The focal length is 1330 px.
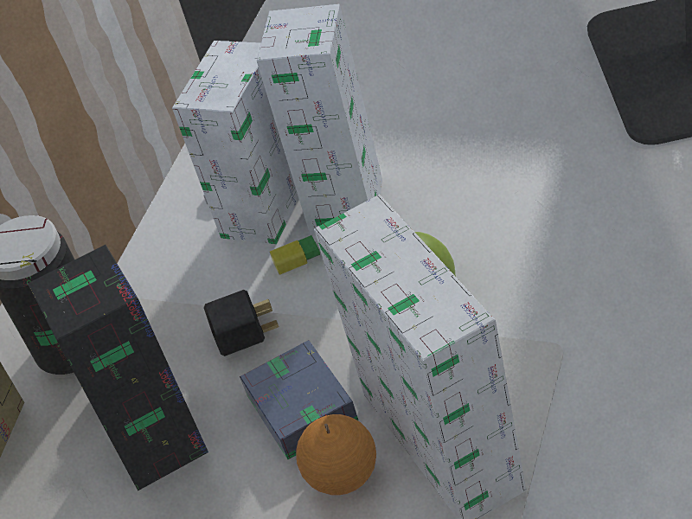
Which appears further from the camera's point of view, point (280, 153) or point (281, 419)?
point (280, 153)

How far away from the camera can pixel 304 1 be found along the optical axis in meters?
1.596

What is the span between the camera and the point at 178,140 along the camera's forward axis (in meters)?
2.176

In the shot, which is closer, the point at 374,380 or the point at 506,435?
the point at 506,435

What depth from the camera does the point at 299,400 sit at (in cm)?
112.7

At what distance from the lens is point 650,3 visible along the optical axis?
144.4 centimetres

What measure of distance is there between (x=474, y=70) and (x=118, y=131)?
73.5 centimetres

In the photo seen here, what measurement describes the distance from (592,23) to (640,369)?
47.3 cm

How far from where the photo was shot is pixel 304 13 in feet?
3.922

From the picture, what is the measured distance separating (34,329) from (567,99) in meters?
0.585

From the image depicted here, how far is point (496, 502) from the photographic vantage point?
41.09 inches

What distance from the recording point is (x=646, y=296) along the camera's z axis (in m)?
1.172

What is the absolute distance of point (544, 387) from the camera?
112.2cm

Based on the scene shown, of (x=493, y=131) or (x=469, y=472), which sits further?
(x=493, y=131)

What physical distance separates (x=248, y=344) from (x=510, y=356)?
239mm

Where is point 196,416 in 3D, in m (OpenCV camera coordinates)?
(-0.131, 0.138, 1.176)

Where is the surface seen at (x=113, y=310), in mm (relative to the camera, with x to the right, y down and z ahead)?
(-174, 38, 1002)
